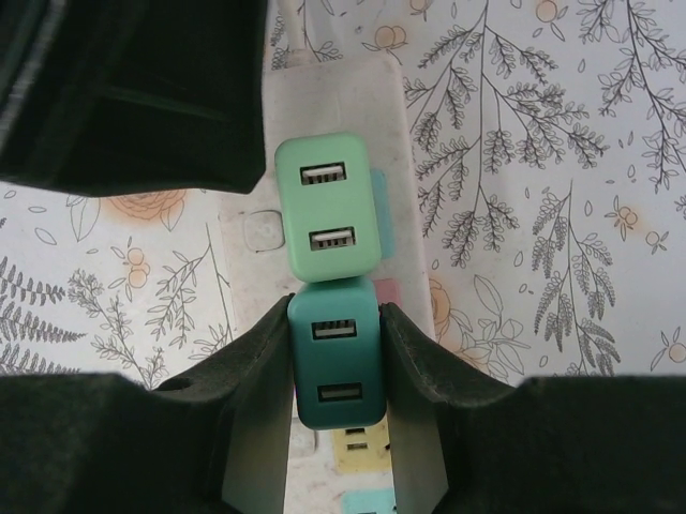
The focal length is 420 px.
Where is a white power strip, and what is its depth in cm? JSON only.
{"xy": [333, 90], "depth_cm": 15.8}
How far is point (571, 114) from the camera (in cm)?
18.2
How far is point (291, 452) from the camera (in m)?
0.169
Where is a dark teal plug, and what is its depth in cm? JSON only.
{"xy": [334, 365], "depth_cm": 11.9}
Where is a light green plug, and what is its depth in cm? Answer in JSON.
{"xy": [327, 209], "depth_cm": 11.5}
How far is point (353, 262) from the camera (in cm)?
11.6
